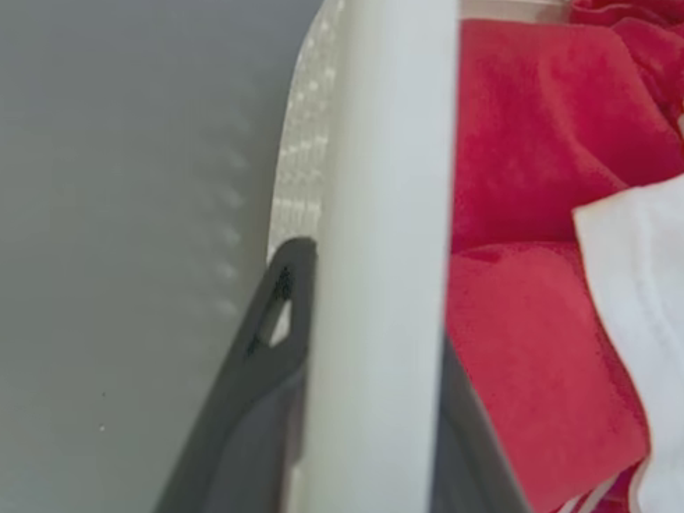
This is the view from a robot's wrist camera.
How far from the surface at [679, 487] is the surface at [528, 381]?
About 56 millimeters.
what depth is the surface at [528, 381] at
About 144 millimeters.
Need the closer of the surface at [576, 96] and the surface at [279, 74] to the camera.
The surface at [576, 96].
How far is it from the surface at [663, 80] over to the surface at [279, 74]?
About 102 millimeters.
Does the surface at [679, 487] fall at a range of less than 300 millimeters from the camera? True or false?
True.
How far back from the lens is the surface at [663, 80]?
About 161 millimeters.
